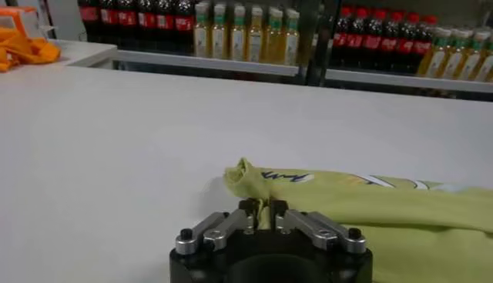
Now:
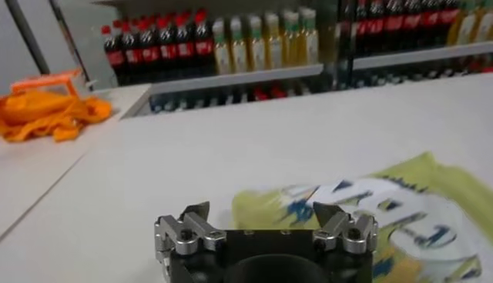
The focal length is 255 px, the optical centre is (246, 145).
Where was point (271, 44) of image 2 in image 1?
[252, 36]
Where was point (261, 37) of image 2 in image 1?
[243, 26]
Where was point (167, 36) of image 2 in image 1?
[147, 3]
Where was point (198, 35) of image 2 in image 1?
[179, 10]
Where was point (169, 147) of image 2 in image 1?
[99, 96]
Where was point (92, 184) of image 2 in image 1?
out of view
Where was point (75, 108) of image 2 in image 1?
[13, 43]
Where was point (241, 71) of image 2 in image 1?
[217, 57]
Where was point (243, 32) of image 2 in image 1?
[225, 18]
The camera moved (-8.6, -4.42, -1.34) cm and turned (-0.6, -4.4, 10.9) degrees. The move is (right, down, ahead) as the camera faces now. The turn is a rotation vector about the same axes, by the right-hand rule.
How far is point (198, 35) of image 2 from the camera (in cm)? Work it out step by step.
Match in image 1: (179, 10)
Lens distortion: small
Corrected for the turn = (179, 10) rotated by (0.6, 4.4, -10.9) degrees = (175, 22)
Disparity in x = 175 - 198 = -23 px
Pixels from centre = 175 - 246 = -71 px
Depth = (focal length × move right - pixels from centre × move ahead) / disparity = (255 × (-8.6) - (-71) × (-1.34)) / (-23) = (-2193 - 95.14) / (-23) = -2288.14 / (-23) = 99.5 cm
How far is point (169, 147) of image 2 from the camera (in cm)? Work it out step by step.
Match in image 1: (99, 96)
Lens distortion: small
Corrected for the turn = (99, 96) rotated by (0.6, 4.4, -10.9) degrees = (117, 121)
Disparity in x = 117 - 169 = -52 px
Pixels from centre = 117 - 246 = -129 px
Depth = (focal length × move right - pixels from centre × move ahead) / disparity = (255 × (-8.6) - (-129) × (-1.34)) / (-52) = (-2193 - 172.86) / (-52) = -2365.86 / (-52) = 45.5 cm
